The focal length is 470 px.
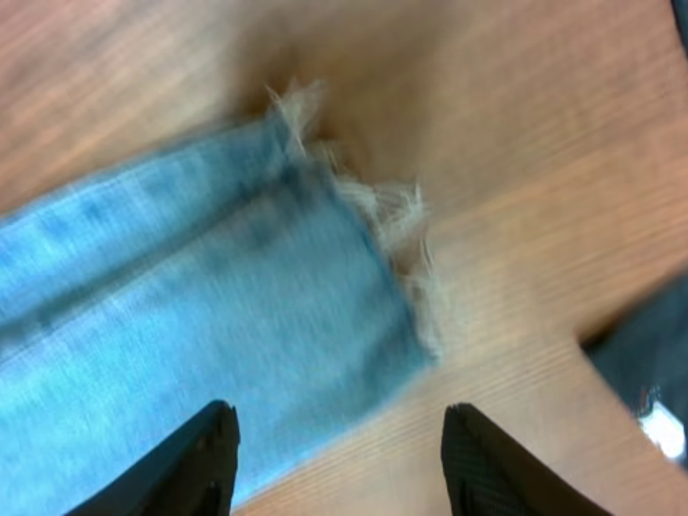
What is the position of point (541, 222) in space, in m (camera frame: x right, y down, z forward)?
(0.078, -0.014, 0.183)

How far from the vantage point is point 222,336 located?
0.196 m

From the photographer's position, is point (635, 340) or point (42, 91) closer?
point (42, 91)

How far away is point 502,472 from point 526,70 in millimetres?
137

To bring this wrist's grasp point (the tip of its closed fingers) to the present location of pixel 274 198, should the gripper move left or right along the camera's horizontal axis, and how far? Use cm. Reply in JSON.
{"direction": "left", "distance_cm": 2.4}

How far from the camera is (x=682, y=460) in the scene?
0.256 metres

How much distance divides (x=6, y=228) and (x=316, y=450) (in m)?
0.166

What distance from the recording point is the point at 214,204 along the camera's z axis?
16.7 centimetres

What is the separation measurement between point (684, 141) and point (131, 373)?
240mm

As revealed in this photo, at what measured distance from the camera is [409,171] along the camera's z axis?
0.556ft

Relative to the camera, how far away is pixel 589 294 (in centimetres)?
20.2

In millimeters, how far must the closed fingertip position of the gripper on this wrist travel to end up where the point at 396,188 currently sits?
100

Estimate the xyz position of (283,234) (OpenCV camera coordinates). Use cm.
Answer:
(-2.3, -0.9, 17.6)

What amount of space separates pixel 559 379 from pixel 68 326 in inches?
8.69

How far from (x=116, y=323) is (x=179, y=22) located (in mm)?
118

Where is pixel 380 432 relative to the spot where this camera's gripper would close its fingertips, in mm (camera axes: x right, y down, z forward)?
(19, 52, 135)

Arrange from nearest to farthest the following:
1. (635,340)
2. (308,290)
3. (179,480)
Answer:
(179,480)
(308,290)
(635,340)

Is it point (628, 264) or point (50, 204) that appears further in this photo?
point (628, 264)

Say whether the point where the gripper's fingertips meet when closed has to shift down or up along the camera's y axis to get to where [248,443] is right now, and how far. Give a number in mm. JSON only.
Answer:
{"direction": "down", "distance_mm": 56}

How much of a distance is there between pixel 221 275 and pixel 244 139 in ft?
0.180

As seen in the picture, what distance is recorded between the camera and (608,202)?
0.182m

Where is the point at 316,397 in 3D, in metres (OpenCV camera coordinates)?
(-0.013, 0.065, 0.216)

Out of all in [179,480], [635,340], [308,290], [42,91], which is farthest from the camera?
[635,340]

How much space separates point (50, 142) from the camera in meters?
0.154

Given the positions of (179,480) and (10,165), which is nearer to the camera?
(179,480)

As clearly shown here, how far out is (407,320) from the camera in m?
0.199

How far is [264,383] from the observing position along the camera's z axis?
0.686 feet
